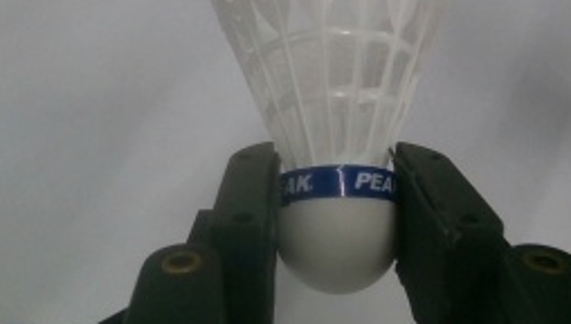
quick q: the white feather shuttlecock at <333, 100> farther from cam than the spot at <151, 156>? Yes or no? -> No.
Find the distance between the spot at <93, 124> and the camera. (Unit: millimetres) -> Roughly 188 millimetres.
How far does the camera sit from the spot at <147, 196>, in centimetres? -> It's 18.4 centimetres away.
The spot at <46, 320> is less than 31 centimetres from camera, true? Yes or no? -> Yes.
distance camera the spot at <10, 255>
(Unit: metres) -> Somewhere near 0.162 metres.
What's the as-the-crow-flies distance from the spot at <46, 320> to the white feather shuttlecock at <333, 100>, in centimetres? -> That's roughly 13.0 centimetres.
